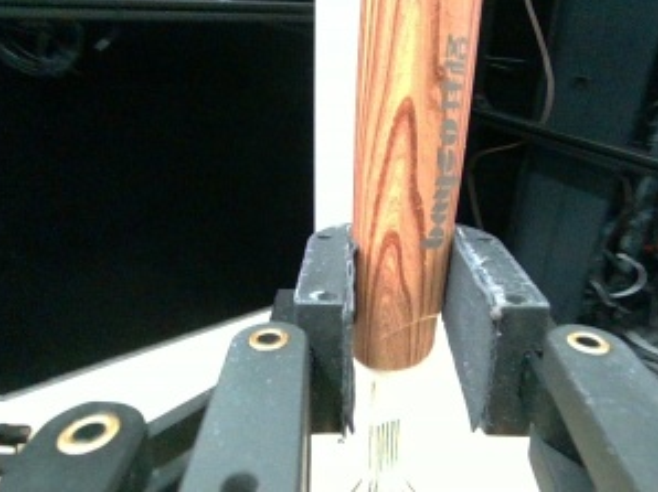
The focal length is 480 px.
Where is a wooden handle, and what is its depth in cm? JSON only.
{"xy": [420, 14], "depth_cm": 8.1}
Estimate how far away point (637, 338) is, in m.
1.710
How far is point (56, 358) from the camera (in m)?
1.084
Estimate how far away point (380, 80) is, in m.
0.087
